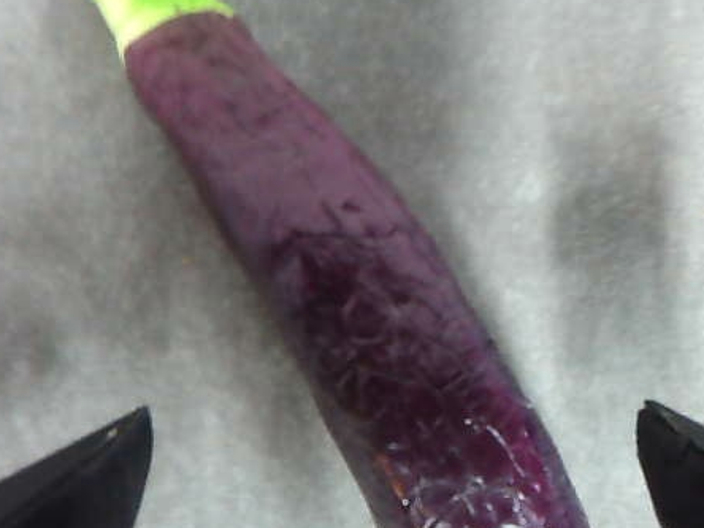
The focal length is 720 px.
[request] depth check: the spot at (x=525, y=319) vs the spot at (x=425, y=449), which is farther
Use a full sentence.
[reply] Given the spot at (x=525, y=319) and the spot at (x=425, y=449), the farther one from the lens is the spot at (x=525, y=319).
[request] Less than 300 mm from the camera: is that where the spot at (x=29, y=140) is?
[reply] yes
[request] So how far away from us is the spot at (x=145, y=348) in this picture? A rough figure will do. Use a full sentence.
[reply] The spot at (x=145, y=348) is at a depth of 161 mm.
